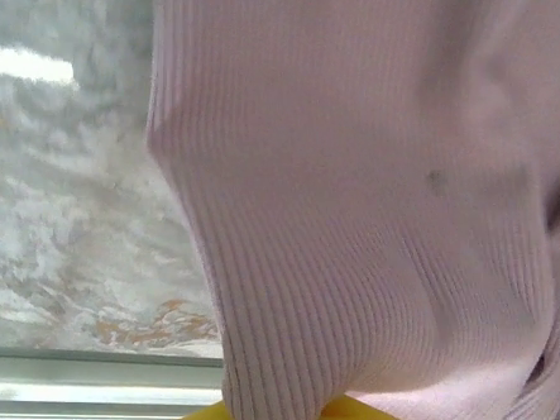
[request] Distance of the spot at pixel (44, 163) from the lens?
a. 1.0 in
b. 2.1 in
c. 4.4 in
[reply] c.
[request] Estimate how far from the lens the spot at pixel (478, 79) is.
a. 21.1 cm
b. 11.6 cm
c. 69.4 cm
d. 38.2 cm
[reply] b.
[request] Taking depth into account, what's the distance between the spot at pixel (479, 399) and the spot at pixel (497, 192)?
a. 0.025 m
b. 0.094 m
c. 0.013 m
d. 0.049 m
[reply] d.
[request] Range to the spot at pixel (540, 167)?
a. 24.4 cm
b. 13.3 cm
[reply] b.
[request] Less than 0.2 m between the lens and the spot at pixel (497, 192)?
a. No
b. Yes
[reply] b.
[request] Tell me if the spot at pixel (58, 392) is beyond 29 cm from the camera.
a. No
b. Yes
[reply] a.
